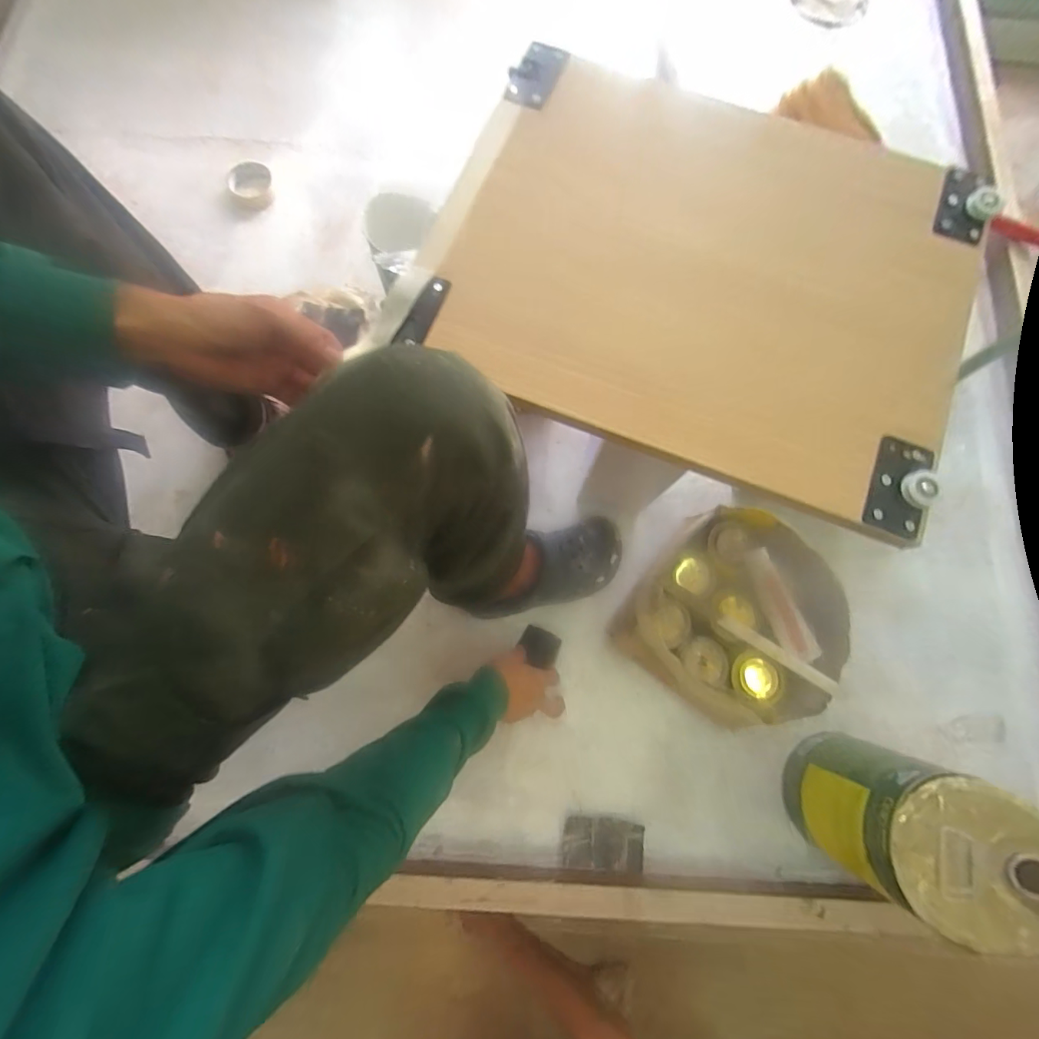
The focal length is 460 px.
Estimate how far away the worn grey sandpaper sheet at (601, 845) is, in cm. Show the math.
Endpoints: (559, 845), (643, 845)
Physical size ~ 11.7 cm
Size in the image = 643 - 559 = 84 px
Distance from the camera = focal length * physical size / size in the image = 460 * 11.7 / 84 = 64.1 cm
